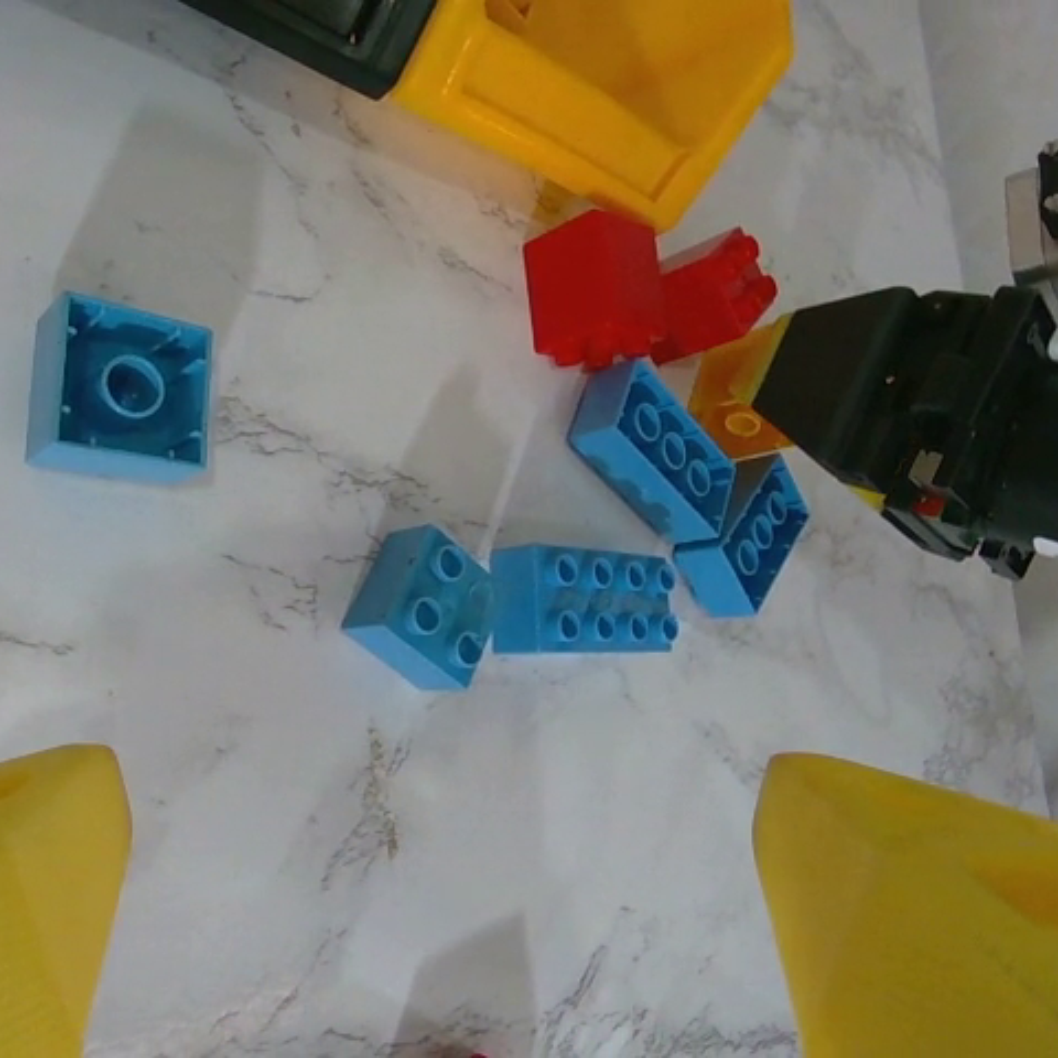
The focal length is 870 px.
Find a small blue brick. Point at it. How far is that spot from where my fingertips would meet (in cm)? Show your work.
Where the fingertips would meet: at (442, 794), depth ≈ 9.5 cm
Small blue brick: at (635, 435), depth ≈ 28.3 cm
Forward = object depth − fingertip depth = 28.3 − 9.5 = 18.8 cm
Right of the fingertips ≈ 6.5 cm
Down from the fingertips ≈ -5.9 cm
Total distance = √(forward² + right² + down²) = √(18.8² + 6.5² + (-5.9)²) = 20.7 cm
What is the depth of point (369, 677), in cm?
22.8
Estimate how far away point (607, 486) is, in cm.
30.3
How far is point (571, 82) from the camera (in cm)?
24.8
